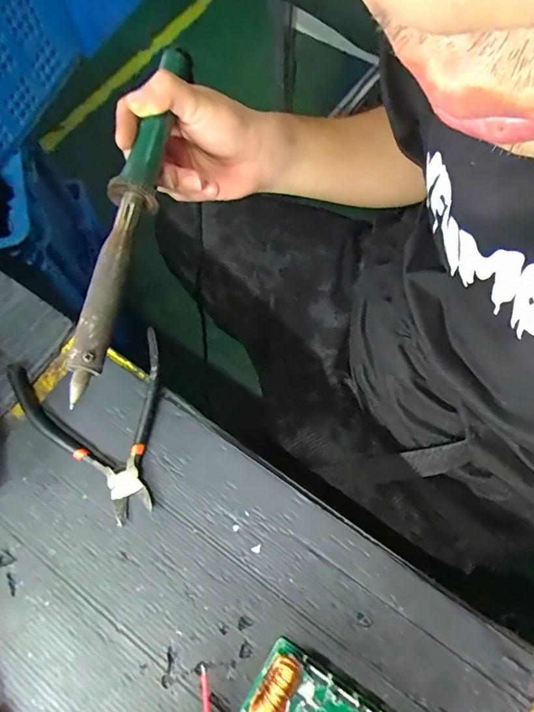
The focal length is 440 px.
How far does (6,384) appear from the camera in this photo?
1.212ft

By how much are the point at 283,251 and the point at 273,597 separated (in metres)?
0.382

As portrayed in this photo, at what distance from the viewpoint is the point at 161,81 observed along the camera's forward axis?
0.939 feet

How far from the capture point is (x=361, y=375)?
0.442 metres

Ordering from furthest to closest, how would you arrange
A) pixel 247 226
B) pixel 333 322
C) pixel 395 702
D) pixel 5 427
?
pixel 247 226 > pixel 333 322 > pixel 5 427 > pixel 395 702

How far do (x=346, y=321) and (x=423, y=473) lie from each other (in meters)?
0.172

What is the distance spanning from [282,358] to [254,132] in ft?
0.853

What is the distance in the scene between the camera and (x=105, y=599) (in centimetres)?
31.2

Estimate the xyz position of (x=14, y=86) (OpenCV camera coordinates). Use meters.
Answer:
(-0.312, -0.332, 0.541)

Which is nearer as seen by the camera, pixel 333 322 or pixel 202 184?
pixel 202 184

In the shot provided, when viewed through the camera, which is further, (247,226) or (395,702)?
(247,226)

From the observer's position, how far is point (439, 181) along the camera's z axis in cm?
31.2

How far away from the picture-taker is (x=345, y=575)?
0.313 m

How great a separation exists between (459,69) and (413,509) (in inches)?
16.33

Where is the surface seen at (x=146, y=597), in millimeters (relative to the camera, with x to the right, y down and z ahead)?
(-86, 172, 311)

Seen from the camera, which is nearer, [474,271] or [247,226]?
[474,271]

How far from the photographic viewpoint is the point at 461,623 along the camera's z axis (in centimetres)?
30.2

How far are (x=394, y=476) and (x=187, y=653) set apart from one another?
0.238 m

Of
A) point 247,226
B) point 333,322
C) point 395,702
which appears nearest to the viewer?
point 395,702

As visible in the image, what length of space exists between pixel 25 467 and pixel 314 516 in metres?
0.229

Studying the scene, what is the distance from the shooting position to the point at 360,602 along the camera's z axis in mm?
306

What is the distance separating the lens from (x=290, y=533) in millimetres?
322

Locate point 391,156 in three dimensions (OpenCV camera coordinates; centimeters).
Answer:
(11.6, -18.5, 40.6)
